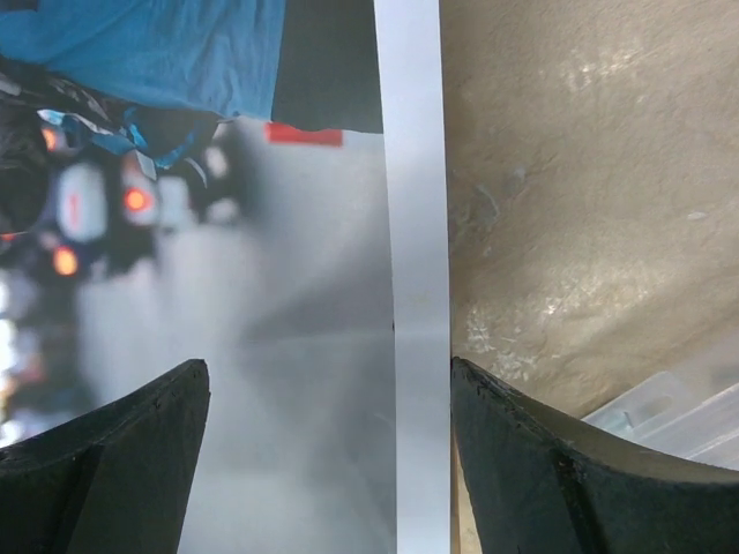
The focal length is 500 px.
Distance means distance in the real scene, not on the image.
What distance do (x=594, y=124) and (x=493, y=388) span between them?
0.095m

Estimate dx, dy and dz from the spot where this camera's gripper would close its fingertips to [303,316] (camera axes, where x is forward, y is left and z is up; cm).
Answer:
(4.8, 1.3, 1.3)

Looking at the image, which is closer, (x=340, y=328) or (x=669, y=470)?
(x=669, y=470)

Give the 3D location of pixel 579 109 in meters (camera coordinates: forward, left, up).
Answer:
(0.161, -0.065, 0.052)

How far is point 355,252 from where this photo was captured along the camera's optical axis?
0.582 ft

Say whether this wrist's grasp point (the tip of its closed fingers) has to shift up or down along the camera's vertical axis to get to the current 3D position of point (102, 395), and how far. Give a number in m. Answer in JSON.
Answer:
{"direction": "down", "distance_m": 0.023}

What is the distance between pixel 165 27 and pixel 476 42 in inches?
4.15

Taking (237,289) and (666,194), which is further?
(237,289)

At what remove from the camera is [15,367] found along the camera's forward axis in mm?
204

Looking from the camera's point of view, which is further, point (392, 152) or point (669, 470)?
point (392, 152)

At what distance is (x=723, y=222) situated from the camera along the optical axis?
164 mm

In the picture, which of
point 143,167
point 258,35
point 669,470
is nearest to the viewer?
point 669,470

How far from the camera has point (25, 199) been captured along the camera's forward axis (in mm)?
187

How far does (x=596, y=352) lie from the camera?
18.8 cm

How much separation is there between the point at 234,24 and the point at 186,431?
0.424 feet

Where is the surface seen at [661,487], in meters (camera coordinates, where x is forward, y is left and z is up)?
(0.054, -0.030, -0.022)

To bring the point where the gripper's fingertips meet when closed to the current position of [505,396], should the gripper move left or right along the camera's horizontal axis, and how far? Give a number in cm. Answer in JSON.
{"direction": "right", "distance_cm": 4.2}

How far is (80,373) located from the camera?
0.675ft

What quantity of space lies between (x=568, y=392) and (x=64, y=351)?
8.15 inches

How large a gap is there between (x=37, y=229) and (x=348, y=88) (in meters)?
0.136

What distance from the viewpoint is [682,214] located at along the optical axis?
166 millimetres

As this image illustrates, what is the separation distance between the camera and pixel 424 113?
161 mm

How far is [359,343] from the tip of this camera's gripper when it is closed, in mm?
44

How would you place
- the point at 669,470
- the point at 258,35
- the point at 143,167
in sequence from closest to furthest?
the point at 669,470, the point at 258,35, the point at 143,167

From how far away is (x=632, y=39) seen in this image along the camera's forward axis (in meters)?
0.152

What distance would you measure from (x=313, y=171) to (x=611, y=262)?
106mm

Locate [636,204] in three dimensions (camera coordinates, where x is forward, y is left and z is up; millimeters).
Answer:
(167, -86, 23)
